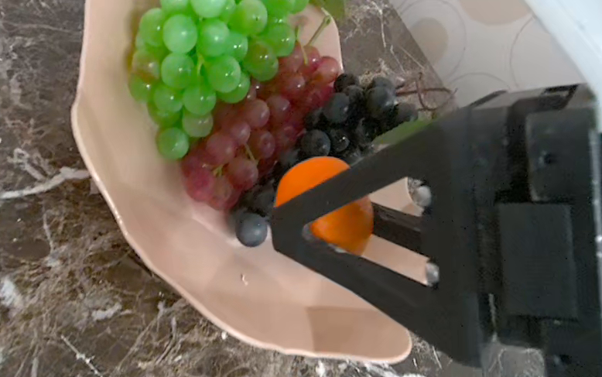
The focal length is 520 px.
Q: Is point (x=442, y=179) more than 60 mm from where the picture was taken?
A: yes
Q: i need the depth for point (x=148, y=209)
No need to be exact. Use a full sentence.
A: Point (x=148, y=209) lies at roughly 265 mm from the camera.
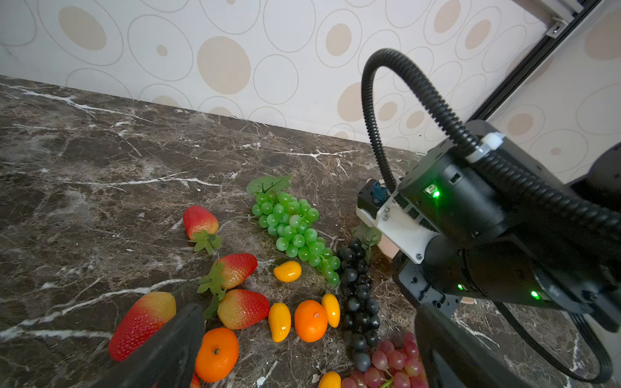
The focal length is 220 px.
Q: Is point (x=311, y=261) more than 430 mm from where the picture was taken?
A: no
Q: i need the depth for point (x=310, y=99)
No need to be exact. Use a full sentence.
A: Point (x=310, y=99) lies at roughly 556 mm from the camera.
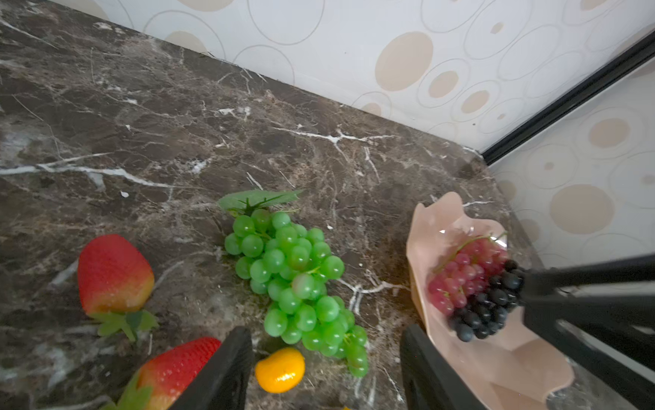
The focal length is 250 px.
Q: Is point (x=207, y=210) more than 300 mm from where the picture was taken?
A: no
Q: i need the depth for point (x=593, y=72)
No need to be exact. Use a full sentence.
A: Point (x=593, y=72) lies at roughly 542 mm from the camera.
